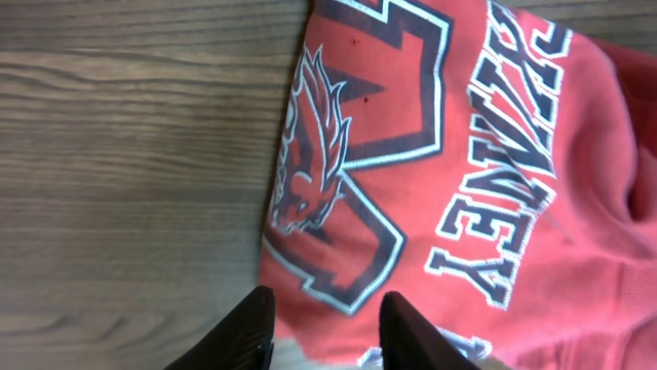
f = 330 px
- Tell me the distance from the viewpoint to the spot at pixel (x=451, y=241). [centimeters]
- 15 cm
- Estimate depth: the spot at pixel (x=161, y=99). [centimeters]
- 17 cm
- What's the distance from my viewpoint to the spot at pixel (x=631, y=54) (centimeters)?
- 17 cm
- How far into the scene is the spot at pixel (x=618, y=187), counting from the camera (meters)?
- 0.14 m
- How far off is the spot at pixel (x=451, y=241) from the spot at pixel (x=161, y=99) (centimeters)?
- 16 cm
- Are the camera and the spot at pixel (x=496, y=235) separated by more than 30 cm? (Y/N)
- N
